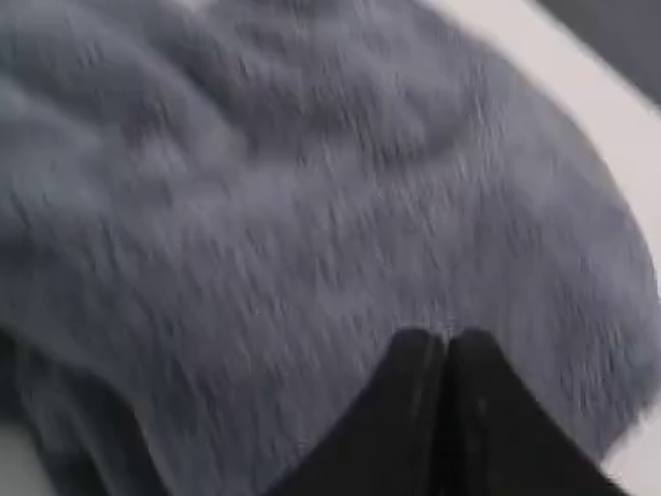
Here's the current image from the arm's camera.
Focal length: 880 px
Q1. I need to center on the towel at (197, 206). Shift left or right?
A1. left

Q2. If the gripper moves 48 mm in the direction it points, is it still short of the towel at (197, 206), or not?
A2. Yep

Q3. As viewed from the wrist camera, by how much is the towel at (197, 206) above or below the gripper's line, in mm?
A3. up: 3

